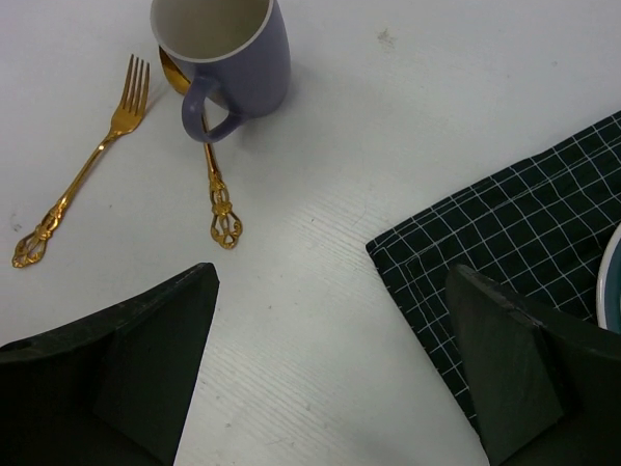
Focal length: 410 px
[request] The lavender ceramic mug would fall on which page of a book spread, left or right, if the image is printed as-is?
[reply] left
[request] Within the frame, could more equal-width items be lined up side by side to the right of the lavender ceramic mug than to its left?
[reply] yes
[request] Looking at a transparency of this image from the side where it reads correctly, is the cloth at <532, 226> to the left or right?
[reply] right
